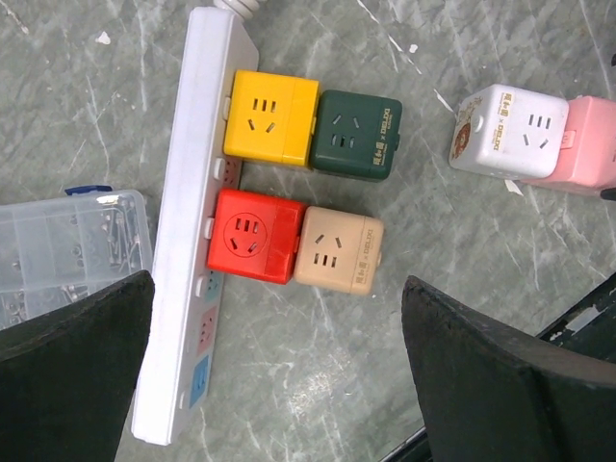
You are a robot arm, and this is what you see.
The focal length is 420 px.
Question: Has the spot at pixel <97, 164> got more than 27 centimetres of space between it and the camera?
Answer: Yep

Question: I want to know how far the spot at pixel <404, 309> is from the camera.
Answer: 14.6 centimetres

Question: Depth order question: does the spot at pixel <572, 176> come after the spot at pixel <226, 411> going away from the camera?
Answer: Nope

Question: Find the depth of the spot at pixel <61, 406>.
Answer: 8.7 centimetres

